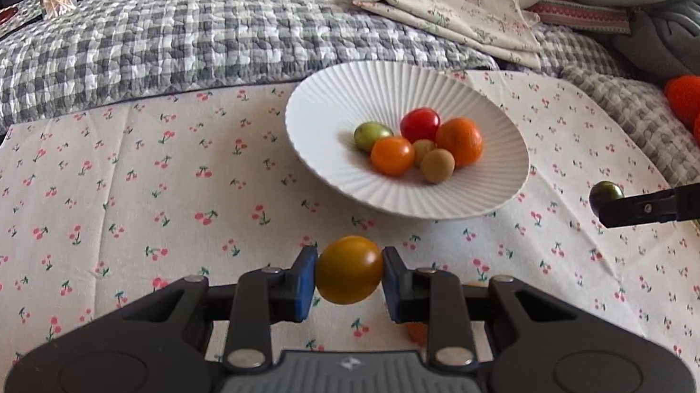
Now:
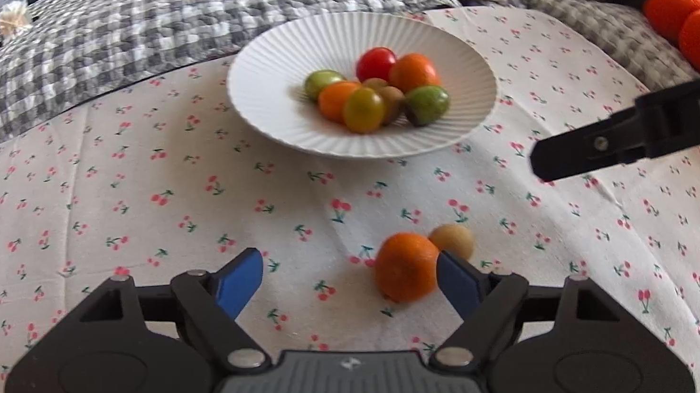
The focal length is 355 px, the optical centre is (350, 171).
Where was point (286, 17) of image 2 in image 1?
[337, 56]
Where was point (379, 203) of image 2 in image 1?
[413, 254]
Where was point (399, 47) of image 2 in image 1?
[441, 106]
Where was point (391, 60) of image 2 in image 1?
[436, 121]
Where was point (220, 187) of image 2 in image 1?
[266, 217]
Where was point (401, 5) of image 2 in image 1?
[444, 61]
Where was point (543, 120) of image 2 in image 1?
[561, 193]
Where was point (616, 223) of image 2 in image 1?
[613, 295]
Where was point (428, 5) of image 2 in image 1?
[469, 65]
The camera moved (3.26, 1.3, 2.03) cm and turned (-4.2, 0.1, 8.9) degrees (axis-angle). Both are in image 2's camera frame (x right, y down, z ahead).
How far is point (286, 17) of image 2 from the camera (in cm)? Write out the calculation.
Same point in image 1: (337, 56)
Lens distortion: too large to triangulate
Depth by eye: about 36.1 cm
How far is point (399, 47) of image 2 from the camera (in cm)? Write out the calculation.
Same point in image 1: (441, 106)
Lens distortion: small
With the camera's turn undone = (441, 106) rotated by (4.2, -0.1, -8.9) degrees = (429, 65)
Disparity in x = 429 - 399 = 30 px
Pixels from centre = 429 - 350 = 79 px
Depth = (focal length * move right - pixels from centre * move ahead) / disparity = (355 * 3.26 - 79 * 2.03) / 30 = (1157.3 - 160.37) / 30 = 996.93 / 30 = 33.2 cm
